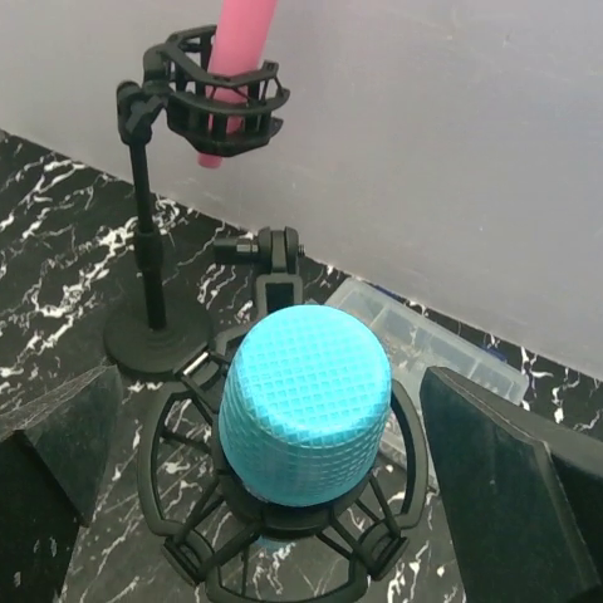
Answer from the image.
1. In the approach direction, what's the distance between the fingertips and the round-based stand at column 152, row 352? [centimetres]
Close to 22.3 centimetres.
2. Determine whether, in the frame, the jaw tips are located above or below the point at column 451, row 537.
In the frame, the jaw tips are above the point at column 451, row 537.
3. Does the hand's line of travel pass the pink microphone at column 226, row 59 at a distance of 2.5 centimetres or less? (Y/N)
N
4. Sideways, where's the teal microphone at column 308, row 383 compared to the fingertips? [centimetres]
1.4 centimetres right, roughly.
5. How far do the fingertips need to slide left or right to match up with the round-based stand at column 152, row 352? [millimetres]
Probably 109 millimetres left.
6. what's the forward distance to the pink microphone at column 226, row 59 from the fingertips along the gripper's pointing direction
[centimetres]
About 27.4 centimetres along the axis.
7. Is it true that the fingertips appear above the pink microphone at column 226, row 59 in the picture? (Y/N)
N.
